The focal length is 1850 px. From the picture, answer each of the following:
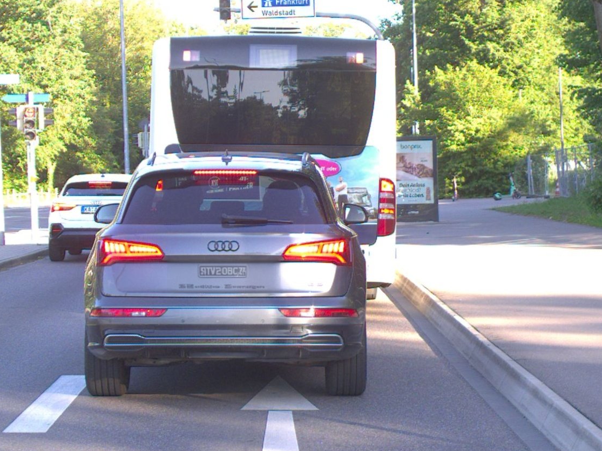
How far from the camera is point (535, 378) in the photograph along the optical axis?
40.1ft

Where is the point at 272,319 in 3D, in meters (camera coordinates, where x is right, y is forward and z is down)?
(-0.18, 11.56, 0.58)

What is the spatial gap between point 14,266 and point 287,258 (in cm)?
1814

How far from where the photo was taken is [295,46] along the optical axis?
61.2 ft

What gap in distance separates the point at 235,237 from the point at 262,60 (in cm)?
718

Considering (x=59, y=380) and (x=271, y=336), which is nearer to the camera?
(x=271, y=336)

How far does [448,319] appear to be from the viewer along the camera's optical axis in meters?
18.5

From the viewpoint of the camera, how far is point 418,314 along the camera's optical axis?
19524mm

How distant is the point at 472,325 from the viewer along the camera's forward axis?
1660 centimetres

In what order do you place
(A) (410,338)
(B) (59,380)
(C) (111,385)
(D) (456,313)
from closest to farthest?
(C) (111,385) < (B) (59,380) < (A) (410,338) < (D) (456,313)

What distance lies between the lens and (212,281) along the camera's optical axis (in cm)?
1170

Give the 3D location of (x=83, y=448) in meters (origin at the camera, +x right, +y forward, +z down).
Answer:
(-1.19, 10.17, 1.22)

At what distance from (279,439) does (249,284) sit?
4.75ft

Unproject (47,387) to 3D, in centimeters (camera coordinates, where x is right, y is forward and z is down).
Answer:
(-178, 1302, 113)

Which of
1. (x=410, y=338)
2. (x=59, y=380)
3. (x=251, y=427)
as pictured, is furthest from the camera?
(x=410, y=338)

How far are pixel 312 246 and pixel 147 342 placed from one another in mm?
1197

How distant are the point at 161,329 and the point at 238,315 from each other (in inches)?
19.3

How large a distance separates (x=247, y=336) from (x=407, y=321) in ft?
24.1

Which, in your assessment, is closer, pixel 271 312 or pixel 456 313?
pixel 271 312

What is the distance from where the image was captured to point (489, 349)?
14.8 metres

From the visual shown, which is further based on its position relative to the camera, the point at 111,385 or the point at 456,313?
the point at 456,313

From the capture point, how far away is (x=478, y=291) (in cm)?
2049

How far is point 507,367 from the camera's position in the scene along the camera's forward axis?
1348 cm
